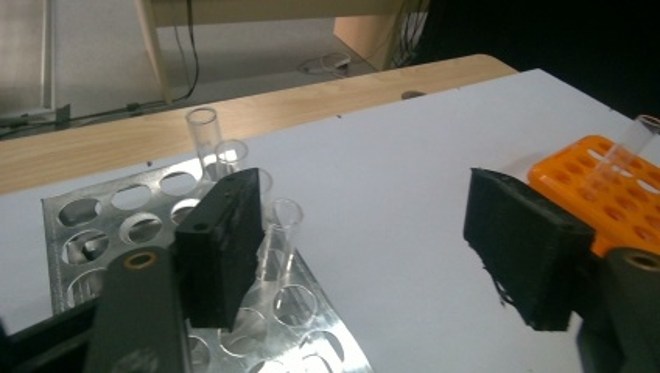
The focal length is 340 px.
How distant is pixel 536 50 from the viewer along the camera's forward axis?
1146 millimetres

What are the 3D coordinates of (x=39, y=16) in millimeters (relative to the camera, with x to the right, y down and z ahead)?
(-1699, -999, 1969)

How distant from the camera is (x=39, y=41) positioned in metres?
1.769

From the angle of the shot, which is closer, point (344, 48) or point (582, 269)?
point (582, 269)

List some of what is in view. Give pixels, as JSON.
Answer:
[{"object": "tube", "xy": [279, 240]}]

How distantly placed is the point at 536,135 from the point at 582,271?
405 mm

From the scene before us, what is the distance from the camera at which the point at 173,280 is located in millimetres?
63

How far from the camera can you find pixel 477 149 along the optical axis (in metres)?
0.374

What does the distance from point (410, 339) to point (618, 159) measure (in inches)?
7.92

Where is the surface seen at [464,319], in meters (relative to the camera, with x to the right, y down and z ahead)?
(0.093, 0.092, 0.233)

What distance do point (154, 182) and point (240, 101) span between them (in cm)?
25.4

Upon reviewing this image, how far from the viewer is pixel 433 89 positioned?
1.656 feet

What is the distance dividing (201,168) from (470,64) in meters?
0.542

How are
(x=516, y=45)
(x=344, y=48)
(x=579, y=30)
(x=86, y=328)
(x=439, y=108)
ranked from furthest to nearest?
(x=344, y=48)
(x=516, y=45)
(x=579, y=30)
(x=439, y=108)
(x=86, y=328)

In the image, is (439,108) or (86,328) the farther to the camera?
(439,108)

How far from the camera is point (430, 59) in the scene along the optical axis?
1.451 metres

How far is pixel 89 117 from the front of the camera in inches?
54.30

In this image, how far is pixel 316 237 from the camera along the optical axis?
0.870 feet
